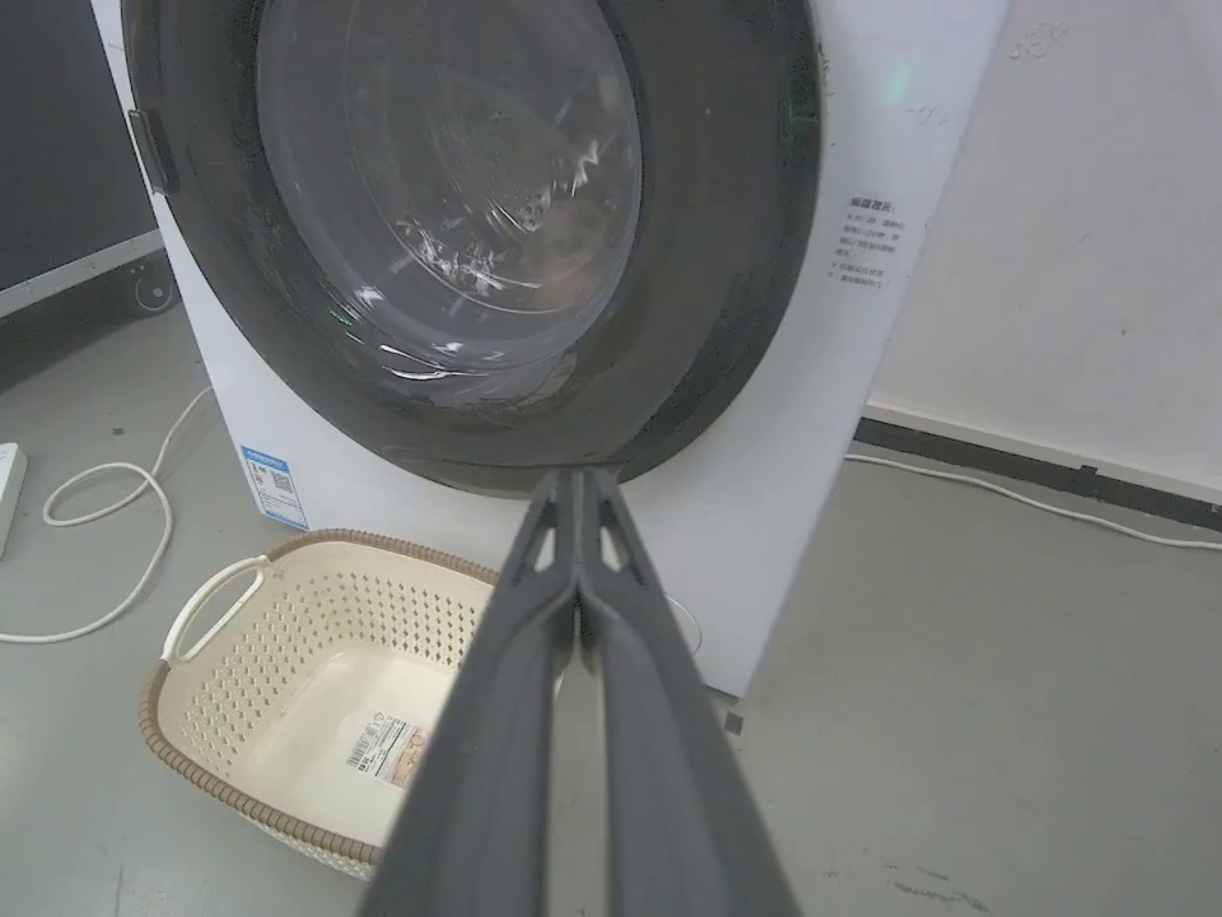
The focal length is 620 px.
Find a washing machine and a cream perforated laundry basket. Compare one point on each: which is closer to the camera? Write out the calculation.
Washing machine: pixel (545, 218), depth ~ 43.5 cm
Cream perforated laundry basket: pixel (290, 711), depth ~ 61.0 cm
Depths: 43.5 < 61.0
Answer: washing machine
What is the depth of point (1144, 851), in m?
0.522
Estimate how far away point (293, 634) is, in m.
0.615
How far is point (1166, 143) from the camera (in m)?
0.645
